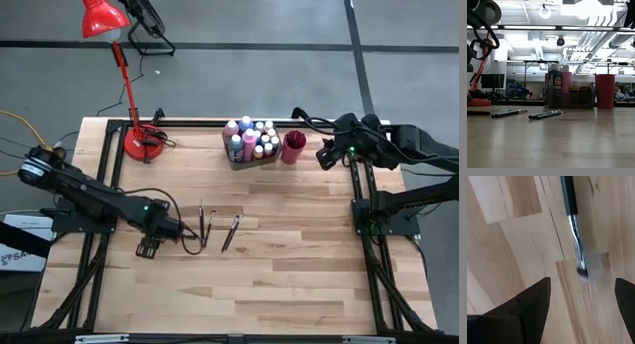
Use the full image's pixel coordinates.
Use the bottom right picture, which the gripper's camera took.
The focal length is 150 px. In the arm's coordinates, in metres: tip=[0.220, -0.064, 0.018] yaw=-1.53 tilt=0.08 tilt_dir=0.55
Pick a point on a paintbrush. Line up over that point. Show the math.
Paintbrush: at (574, 227)
Spot straight below the gripper: (582, 276)
Gap right in the picture ≈ -0.006 m
Gap up in the picture ≈ 0.041 m
Picture right, in the arm's axes = (cos(yaw), sin(yaw)) = (cos(-1.53), sin(-1.53)) = (0.041, -0.999)
Picture up, in the arm's axes = (-sin(yaw), cos(yaw)) = (0.999, 0.041)
Move = gap right × picture right + gap up × picture up = -0.006 × (0.041, -0.999) + 0.041 × (0.999, 0.041) = (0.041, 0.008) m
New position = tip + move = (0.220, -0.064) + (0.041, 0.008) = (0.261, -0.056) m
Length of the move = √(0.041² + 0.008²) = 0.042 m
Lined up already (within 0.02 m)? 0.042 ≥ 0.02, so no
